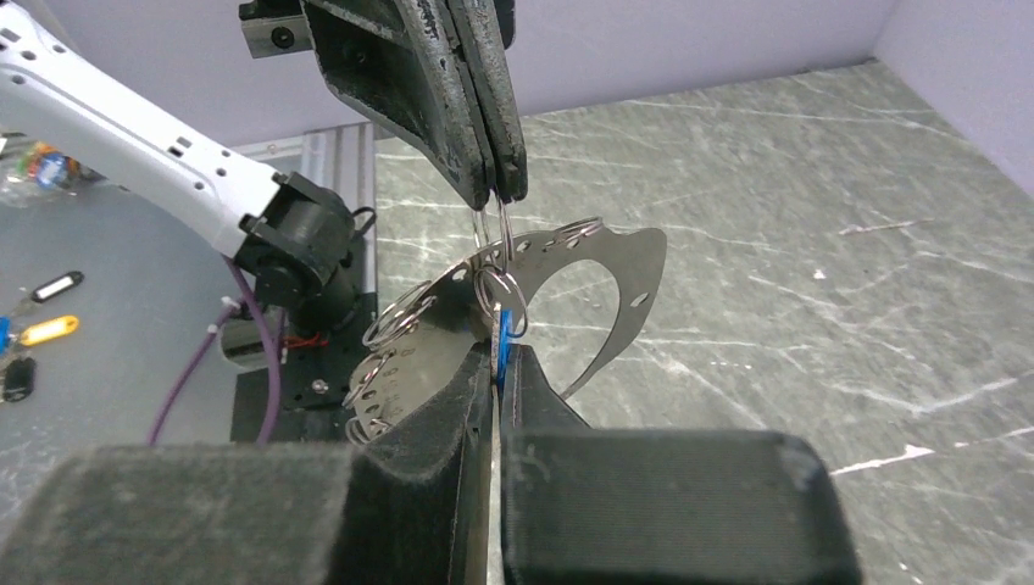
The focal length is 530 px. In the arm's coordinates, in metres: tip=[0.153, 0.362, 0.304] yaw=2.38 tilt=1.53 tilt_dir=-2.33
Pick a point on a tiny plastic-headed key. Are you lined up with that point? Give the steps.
Tiny plastic-headed key: at (502, 335)
Where the gripper would land if lowered vertically: (506, 356)
Offset right in the picture ≈ 0.000 m
Offset up in the picture ≈ 0.000 m
Picture right, in the arm's axes = (cos(yaw), sin(yaw)) = (cos(2.38), sin(2.38)) = (-0.724, 0.690)
Picture up, in the arm's axes = (-sin(yaw), cos(yaw)) = (-0.690, -0.724)
Move = offset right × picture right + offset up × picture up = 0.000 × (-0.724, 0.690) + 0.000 × (-0.690, -0.724) = (0.000, 0.000) m
Target = tip + move = (0.153, 0.362) + (0.000, 0.000) = (0.153, 0.362) m
Length of the move = √(0.000² + 0.000²) = 0.000 m
Lined up (within 0.02 m)? 0.000 < 0.02, so yes
